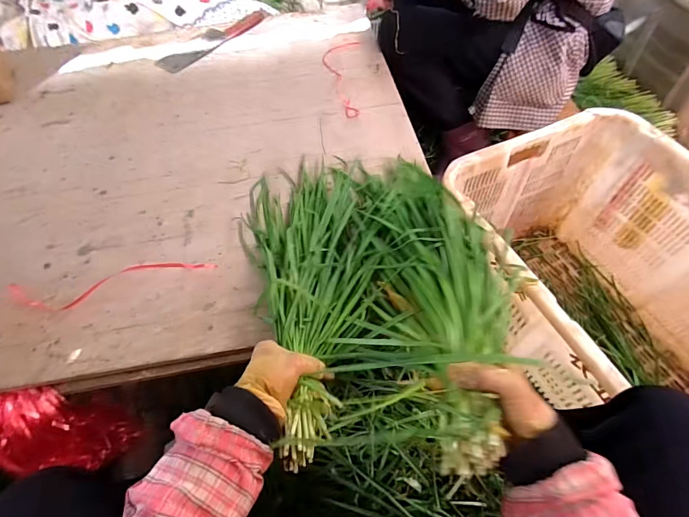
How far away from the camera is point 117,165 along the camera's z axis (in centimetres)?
69.5

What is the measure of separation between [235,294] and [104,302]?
0.185 metres

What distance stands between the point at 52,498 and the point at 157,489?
16.68 inches

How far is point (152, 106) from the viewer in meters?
0.793

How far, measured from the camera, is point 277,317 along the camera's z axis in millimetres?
451

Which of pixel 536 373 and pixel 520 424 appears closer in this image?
pixel 520 424

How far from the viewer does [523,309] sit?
634 mm

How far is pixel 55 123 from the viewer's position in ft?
2.524

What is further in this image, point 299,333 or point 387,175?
point 387,175

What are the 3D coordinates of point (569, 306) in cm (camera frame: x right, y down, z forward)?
(53.0, 11.4, 89.2)

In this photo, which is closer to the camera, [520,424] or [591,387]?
[520,424]

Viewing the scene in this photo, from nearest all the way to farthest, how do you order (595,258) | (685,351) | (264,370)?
1. (264,370)
2. (685,351)
3. (595,258)

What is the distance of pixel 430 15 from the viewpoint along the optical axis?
34.00 inches

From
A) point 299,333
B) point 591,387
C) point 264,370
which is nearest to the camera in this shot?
point 264,370

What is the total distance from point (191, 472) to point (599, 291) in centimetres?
97.9

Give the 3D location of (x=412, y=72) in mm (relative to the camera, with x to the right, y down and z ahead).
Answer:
(172, -468, 955)

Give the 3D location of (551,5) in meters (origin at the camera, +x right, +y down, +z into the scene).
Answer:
(0.442, -0.541, 0.810)

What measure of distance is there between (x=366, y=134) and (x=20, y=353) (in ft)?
2.053

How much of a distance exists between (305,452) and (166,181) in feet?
1.694

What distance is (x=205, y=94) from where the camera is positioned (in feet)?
2.666

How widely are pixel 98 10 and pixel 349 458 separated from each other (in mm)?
1619

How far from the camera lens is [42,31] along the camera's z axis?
4.228 feet

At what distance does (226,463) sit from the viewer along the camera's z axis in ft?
1.045
